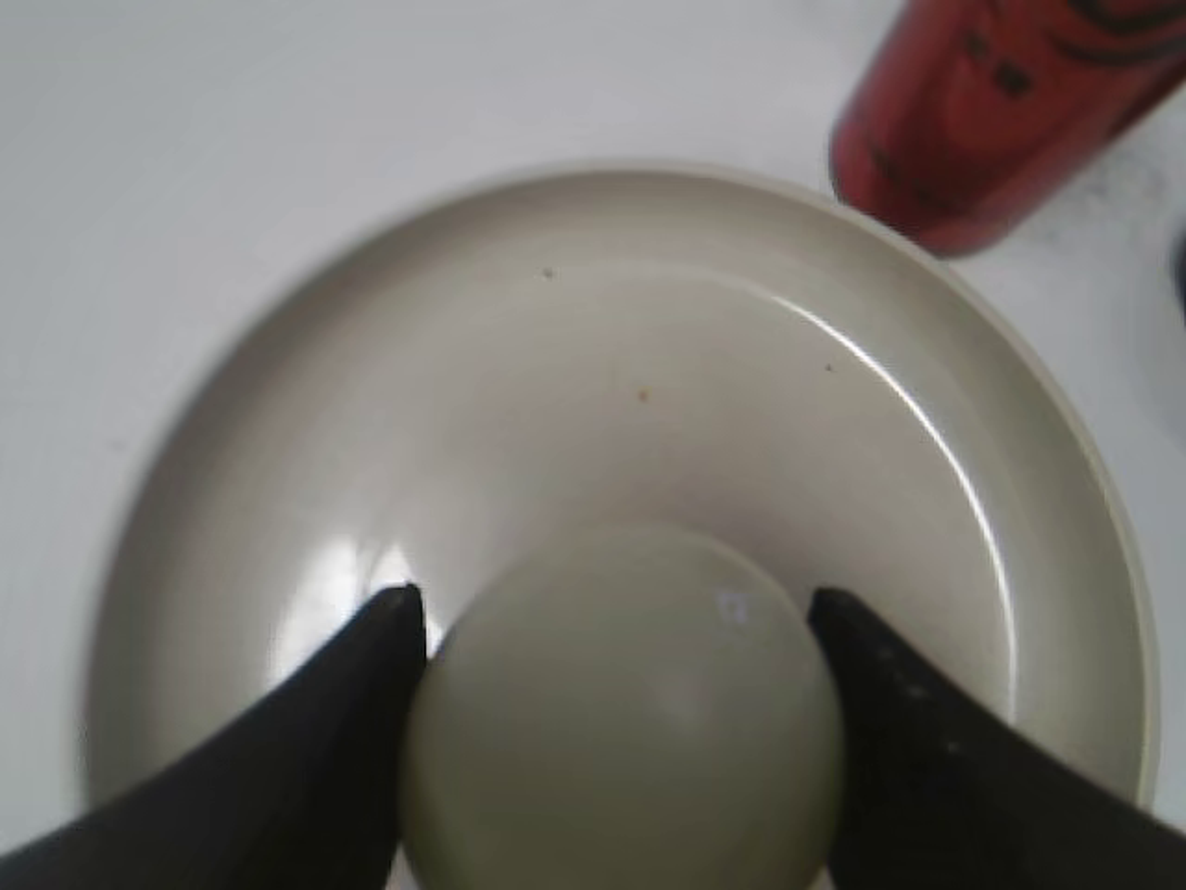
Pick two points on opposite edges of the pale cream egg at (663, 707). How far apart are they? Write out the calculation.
Physical span ≈ 4.6 cm
Edge pixels: (414, 707), (838, 707)
Span in the image = 838 - 414 = 424 px
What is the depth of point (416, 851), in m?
0.093
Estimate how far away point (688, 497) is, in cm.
20.8
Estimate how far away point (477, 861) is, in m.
0.088
